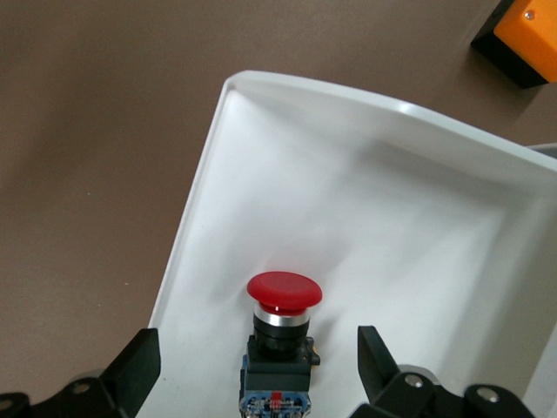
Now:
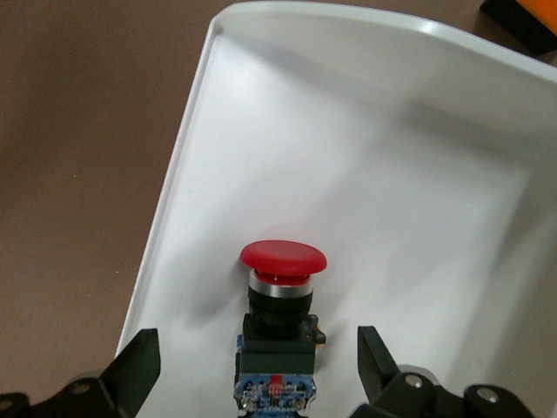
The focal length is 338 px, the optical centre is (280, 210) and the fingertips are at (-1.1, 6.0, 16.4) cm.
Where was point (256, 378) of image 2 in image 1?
[259, 394]
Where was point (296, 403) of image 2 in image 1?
[293, 416]
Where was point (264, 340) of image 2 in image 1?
[266, 362]
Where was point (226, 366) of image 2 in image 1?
[232, 381]
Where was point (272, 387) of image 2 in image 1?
[273, 403]
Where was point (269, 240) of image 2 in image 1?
[272, 272]
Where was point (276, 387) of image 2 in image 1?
[276, 403]
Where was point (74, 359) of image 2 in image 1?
[85, 364]
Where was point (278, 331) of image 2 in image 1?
[278, 354]
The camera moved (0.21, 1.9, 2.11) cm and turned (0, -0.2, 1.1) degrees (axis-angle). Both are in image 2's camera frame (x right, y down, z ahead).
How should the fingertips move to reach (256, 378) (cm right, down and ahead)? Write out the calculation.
Same point in image 1: (259, 394)
Lens distortion: small, but there's too little parallax to triangulate reliably
Estimated depth ≈ 14.4 cm
Right of the camera = (x - centre x) * depth / focal length = (256 - 280) * 14.4 / 338 = -1.0 cm
Down from the camera = (y - centre y) * depth / focal length = (378 - 210) * 14.4 / 338 = 7.2 cm
Offset = (right, down, depth) - fingertips = (-1.0, 7.2, 14.4) - (-1.1, 6.0, 16.4) = (0.1, 1.2, -2.0) cm
Between the fingers? maybe
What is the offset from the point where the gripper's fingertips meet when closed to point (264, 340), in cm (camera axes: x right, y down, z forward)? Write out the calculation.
Same point in image 1: (266, 362)
Lens distortion: small
Corrected for the turn = (266, 362) rotated by (0, 0.2, -1.1) degrees = (270, 362)
Parallax in y = 362 - 340 = 22 px
Pixels from centre = 362 - 210 = 152 px
Depth = (focal length * move down - pixels from centre * move ahead) / parallax = (338 * 1.9 - 152 * 2.11) / 22 = (642.2 - 320.72) / 22 = 321.48 / 22 = 14.6 cm
Right of the camera = (x - centre x) * depth / focal length = (264 - 280) * 14.6 / 338 = -0.7 cm
Down from the camera = (y - centre y) * depth / focal length = (340 - 210) * 14.6 / 338 = 5.6 cm
Offset = (right, down, depth) - fingertips = (-0.7, 5.6, 14.6) - (-1.1, 6.0, 16.4) = (0.4, -0.4, -1.8) cm
Between the fingers? yes
